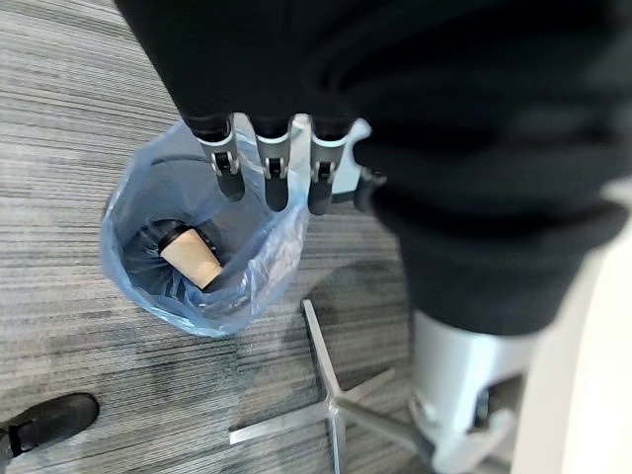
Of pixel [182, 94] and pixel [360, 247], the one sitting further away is pixel [360, 247].
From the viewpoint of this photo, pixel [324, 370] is 67.6 cm away.
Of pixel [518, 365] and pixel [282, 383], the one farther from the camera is pixel [282, 383].
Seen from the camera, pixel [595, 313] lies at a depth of 16.4 cm.
